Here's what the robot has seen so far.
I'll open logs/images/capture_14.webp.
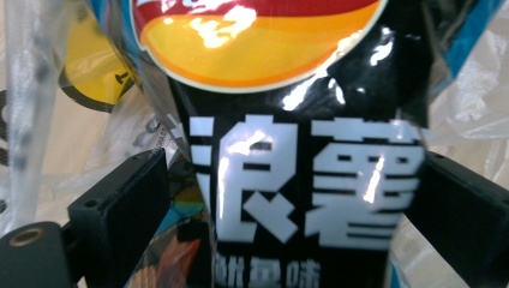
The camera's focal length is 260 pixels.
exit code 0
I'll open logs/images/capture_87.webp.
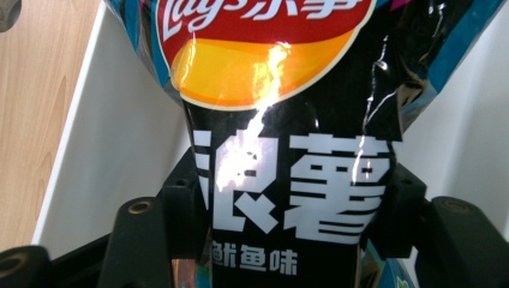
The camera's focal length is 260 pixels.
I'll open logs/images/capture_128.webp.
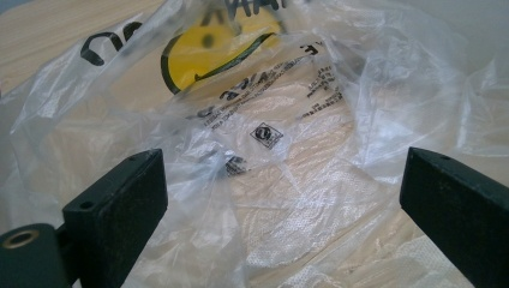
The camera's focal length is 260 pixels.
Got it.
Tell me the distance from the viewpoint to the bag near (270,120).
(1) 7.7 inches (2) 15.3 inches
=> 1
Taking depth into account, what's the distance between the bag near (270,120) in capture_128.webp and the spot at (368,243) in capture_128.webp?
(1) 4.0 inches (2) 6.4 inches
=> 1
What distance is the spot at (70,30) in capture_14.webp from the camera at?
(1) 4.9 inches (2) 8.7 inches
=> 1
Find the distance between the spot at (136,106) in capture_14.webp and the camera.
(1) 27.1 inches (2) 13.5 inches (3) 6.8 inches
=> 3
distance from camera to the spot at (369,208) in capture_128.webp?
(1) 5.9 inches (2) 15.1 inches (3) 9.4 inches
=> 1
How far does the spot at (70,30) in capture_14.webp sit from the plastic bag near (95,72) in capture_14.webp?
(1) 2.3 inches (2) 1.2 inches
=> 2
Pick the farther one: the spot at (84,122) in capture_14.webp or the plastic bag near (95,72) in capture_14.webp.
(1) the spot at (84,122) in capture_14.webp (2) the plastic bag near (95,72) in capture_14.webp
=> 1
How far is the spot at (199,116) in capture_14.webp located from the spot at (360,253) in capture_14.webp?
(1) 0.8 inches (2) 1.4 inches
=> 2
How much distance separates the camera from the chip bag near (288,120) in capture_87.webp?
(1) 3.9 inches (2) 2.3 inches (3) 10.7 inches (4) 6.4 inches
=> 2
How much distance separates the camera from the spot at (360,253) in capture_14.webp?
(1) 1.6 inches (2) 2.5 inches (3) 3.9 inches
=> 1
